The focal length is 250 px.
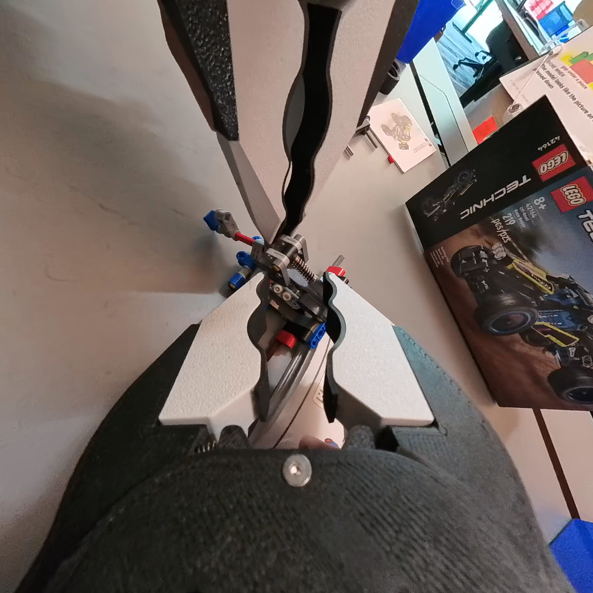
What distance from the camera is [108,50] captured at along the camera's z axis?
18.8 cm

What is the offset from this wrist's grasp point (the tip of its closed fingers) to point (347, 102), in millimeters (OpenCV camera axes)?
(21, -64, -52)

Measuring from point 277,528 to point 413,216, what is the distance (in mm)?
334

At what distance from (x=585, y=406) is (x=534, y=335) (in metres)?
0.067

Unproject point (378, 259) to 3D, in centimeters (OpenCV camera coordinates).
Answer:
(8.6, -3.9, 26.1)

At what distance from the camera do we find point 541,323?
227mm

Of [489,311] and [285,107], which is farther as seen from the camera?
[489,311]

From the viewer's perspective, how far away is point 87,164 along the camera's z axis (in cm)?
15.5

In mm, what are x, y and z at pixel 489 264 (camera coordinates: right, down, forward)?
(193, -32, 250)

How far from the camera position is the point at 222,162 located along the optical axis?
206 mm

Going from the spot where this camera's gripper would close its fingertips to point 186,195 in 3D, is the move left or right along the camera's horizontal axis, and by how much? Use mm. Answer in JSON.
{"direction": "left", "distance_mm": 80}

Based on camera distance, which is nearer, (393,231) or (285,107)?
(285,107)

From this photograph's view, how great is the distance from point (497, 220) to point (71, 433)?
34.8cm

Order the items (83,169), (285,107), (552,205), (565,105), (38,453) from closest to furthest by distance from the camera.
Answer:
1. (285,107)
2. (38,453)
3. (83,169)
4. (552,205)
5. (565,105)

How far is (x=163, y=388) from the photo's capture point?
0.228ft

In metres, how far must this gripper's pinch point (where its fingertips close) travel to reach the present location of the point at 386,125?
0.340

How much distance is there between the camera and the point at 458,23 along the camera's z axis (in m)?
4.021

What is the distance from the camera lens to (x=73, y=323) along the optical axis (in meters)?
0.128

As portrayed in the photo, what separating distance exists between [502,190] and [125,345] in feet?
1.064

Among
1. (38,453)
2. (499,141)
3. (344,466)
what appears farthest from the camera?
(499,141)

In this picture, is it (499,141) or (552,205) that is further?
(499,141)

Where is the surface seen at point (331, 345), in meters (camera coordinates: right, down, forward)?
(0.026, 0.037, 0.187)

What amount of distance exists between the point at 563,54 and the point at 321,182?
0.436m

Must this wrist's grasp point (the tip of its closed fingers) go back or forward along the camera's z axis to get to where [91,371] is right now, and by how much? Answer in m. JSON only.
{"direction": "back", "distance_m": 0.027}

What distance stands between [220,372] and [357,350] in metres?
0.043

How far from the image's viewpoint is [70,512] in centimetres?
4.7

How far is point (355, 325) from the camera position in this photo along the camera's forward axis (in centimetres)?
9.3
